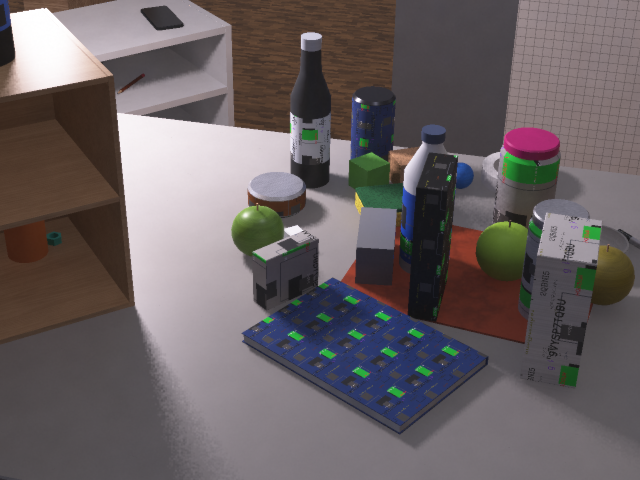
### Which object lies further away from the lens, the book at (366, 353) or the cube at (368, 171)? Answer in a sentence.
It's the cube.

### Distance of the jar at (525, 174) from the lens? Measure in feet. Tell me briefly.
4.7 ft.

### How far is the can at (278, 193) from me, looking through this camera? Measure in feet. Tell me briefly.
Close to 5.1 ft.

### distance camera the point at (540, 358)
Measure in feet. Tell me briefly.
4.0 ft or so.

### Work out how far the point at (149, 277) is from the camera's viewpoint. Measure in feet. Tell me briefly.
4.7 ft, roughly.

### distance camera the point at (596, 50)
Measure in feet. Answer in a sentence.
It's about 9.0 ft away.

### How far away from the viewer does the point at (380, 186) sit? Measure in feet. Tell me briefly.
5.2 ft, roughly.

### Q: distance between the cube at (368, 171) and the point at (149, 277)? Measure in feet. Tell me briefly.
1.2 ft or so.

